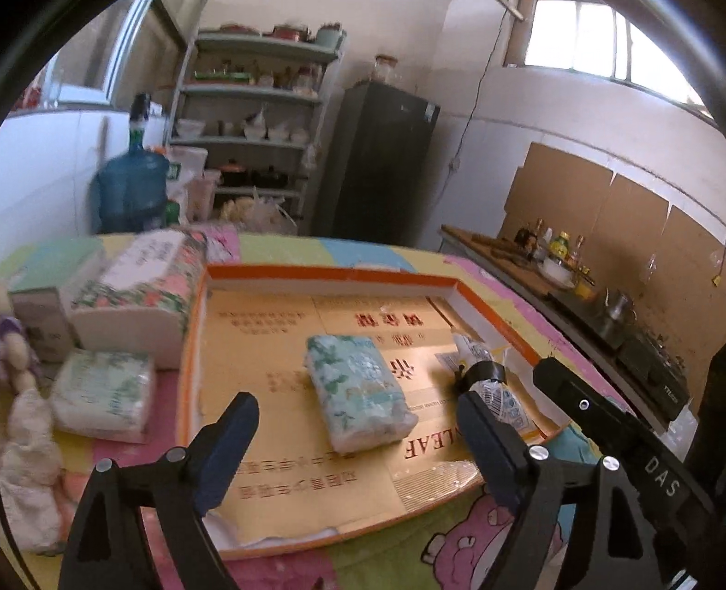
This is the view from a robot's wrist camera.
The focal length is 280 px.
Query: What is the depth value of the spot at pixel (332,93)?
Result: 1.742 m
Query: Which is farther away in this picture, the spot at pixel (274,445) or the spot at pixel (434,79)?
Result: The spot at pixel (434,79)
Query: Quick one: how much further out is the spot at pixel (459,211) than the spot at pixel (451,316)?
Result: 1.473 m
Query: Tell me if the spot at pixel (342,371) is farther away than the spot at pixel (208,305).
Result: No
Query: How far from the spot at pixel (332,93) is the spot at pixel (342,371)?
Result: 2.242 m
